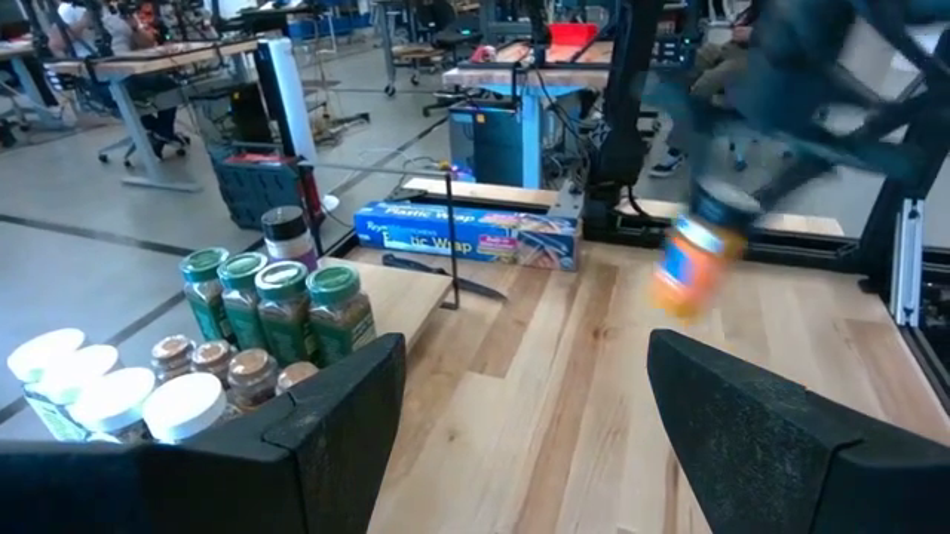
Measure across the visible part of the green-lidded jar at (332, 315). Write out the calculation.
Actual span ≈ 5.0 cm
Edges: (311, 319), (370, 309)
Span in the image = √((370 − 311)² + (319 − 309)²) = 60 px
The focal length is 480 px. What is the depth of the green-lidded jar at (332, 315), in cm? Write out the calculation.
Depth = focal length × actual span ÷ span in the image = 480 × 5.0 ÷ 60 = 40.0 cm
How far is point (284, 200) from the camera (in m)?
2.73
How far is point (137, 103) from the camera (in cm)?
358.8
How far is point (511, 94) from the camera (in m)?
2.45
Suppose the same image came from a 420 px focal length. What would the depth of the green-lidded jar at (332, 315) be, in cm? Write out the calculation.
Depth = focal length × actual span ÷ span in the image = 420 × 5.0 ÷ 60 = 35.0 cm
